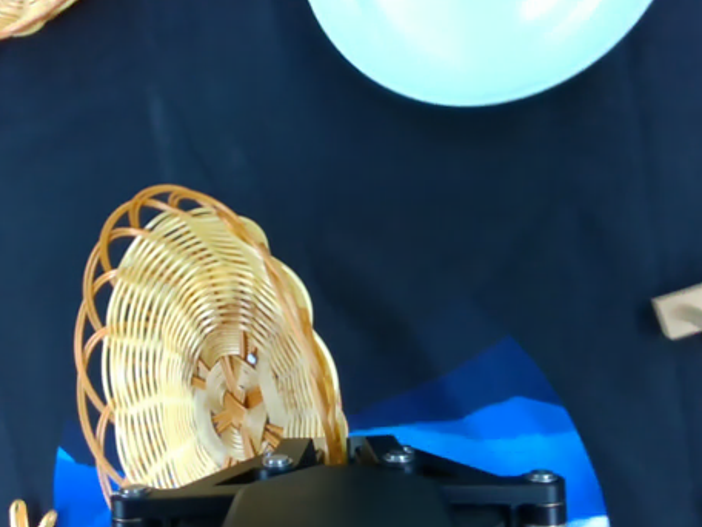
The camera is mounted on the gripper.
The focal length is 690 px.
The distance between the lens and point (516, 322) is 41.2 centimeters.
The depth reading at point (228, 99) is 44.6 centimeters.
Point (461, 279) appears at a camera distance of 41.8 centimeters.
